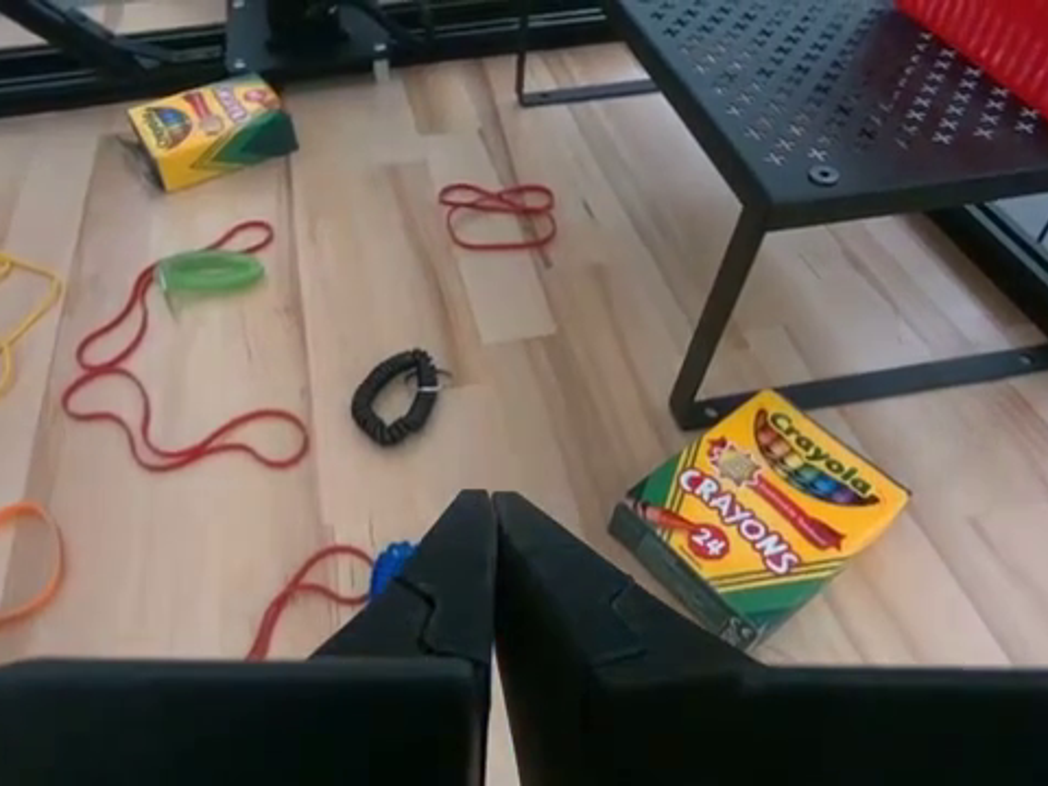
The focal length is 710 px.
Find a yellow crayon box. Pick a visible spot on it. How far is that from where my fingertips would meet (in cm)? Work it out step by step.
Where the fingertips would meet: pixel (500, 519), depth ≈ 10.9 cm
Yellow crayon box: pixel (767, 514), depth ≈ 28.2 cm
Ahead = object depth - fingertip depth = 28.2 - 10.9 = 17.3 cm
Right of the fingertips ≈ 12.4 cm
Down from the fingertips ≈ 2.7 cm
Distance = √(ahead² + right² + down²) = √(17.3² + 12.4² + 2.7²) = 21.5 cm
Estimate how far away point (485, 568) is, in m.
0.077
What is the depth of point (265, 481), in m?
0.330
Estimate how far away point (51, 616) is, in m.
0.293
